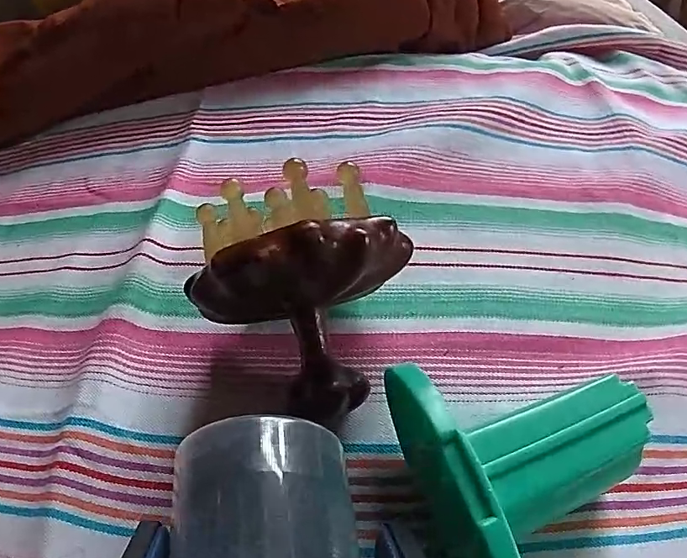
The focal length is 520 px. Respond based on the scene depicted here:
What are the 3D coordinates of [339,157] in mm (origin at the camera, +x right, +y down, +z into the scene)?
(-1, -54, 225)

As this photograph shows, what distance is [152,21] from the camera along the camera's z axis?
244mm

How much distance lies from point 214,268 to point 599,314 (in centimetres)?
13.4

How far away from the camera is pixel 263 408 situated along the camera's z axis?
0.491ft

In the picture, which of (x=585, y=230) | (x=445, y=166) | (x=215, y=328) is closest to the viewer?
(x=215, y=328)

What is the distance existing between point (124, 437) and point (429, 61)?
26.3 centimetres

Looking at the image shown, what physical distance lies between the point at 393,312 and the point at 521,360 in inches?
1.80

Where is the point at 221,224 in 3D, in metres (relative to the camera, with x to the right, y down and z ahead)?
(-0.034, -0.016, 0.143)

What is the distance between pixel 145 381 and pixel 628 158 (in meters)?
0.240

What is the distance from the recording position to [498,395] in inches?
5.99

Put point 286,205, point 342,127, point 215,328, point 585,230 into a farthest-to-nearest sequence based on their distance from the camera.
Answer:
1. point 342,127
2. point 585,230
3. point 215,328
4. point 286,205

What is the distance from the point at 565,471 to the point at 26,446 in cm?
16.1

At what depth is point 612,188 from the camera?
0.213 m

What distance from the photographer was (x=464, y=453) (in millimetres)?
104

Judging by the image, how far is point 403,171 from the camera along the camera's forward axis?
0.215 meters

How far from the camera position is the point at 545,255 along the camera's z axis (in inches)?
7.43

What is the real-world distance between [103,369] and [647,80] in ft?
1.175

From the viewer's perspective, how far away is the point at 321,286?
130 mm

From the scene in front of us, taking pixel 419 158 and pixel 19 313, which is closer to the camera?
pixel 19 313

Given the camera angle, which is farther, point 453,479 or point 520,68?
point 520,68

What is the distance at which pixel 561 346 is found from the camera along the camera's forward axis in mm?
163

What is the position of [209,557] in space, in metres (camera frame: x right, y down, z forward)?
(-0.025, 0.053, 0.085)

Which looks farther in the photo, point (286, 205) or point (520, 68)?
point (520, 68)
